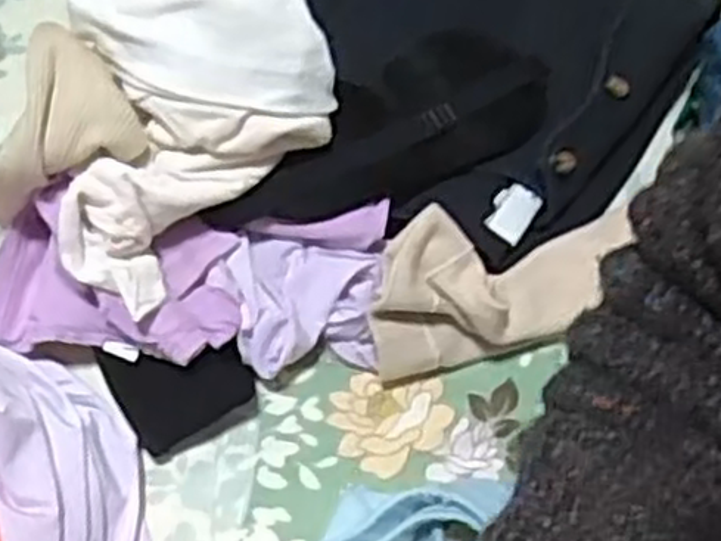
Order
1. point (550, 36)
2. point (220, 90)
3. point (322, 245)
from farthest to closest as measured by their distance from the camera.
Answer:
point (550, 36)
point (322, 245)
point (220, 90)

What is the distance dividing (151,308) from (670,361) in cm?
26.9

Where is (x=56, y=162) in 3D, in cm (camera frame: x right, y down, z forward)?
(-15.8, -5.6, 51.5)

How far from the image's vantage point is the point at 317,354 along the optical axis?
0.589 metres

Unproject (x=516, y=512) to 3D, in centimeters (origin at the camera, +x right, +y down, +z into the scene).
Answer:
(5.2, 8.4, 37.0)

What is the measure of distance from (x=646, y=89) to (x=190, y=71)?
277 millimetres

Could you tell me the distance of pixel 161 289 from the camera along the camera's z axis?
541mm

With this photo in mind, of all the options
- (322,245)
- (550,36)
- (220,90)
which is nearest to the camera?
(220,90)

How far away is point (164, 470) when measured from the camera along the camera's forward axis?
0.550 m

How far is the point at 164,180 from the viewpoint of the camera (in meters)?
0.536

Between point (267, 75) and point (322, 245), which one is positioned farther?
point (322, 245)

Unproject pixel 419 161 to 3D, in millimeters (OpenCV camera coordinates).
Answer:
(30, -61, 591)

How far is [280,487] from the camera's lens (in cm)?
55.7

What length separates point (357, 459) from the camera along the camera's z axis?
1.863 feet

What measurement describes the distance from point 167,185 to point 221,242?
1.89 inches

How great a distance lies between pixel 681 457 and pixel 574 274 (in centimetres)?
25.3

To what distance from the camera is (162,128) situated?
20.83 inches

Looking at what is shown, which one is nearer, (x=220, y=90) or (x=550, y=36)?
(x=220, y=90)

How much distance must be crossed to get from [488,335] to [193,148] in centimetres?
18.9

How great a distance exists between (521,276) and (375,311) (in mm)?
89

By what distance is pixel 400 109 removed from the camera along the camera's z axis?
593 millimetres

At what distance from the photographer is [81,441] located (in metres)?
0.514
